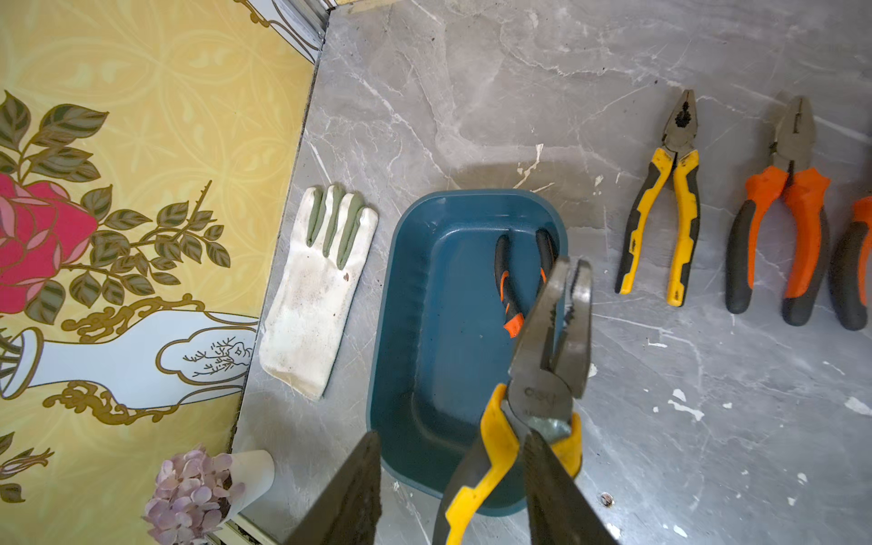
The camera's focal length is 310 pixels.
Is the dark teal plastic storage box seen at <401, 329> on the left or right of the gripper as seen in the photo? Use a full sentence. With respect to the fingers, the dark teal plastic storage box seen at <401, 329> is located on the left.
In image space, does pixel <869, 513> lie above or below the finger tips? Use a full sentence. In the picture, pixel <869, 513> is below the finger tips.
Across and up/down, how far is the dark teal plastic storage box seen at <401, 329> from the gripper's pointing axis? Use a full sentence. It's 4.7 cm left and 10.1 cm down in the gripper's frame.
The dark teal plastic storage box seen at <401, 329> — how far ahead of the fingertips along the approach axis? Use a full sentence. Counting only the direction the gripper points, the dark teal plastic storage box seen at <401, 329> is ahead of the jaw tips by 19.5 cm.
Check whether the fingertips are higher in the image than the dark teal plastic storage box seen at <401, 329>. No.
